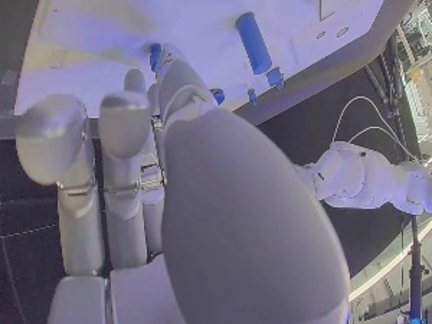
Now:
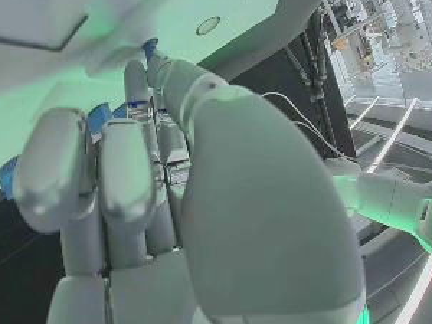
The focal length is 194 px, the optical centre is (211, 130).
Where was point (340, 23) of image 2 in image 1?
[414, 52]
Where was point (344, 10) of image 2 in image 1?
[418, 38]
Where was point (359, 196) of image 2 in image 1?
[426, 194]
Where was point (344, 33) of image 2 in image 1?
[419, 63]
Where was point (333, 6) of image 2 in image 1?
[407, 34]
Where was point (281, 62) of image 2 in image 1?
[362, 79]
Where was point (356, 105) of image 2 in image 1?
[429, 144]
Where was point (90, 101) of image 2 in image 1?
[276, 61]
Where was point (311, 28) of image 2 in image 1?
[388, 51]
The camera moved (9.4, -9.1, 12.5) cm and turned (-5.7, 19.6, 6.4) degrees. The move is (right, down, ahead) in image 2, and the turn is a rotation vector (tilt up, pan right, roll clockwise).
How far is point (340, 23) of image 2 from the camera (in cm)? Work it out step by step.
Match in image 1: (414, 52)
Lens distortion: too large to triangulate
Depth by eye: about 256.4 cm
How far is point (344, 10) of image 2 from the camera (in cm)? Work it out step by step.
Match in image 1: (418, 38)
Lens distortion: too large to triangulate
Depth by eye: about 255.3 cm
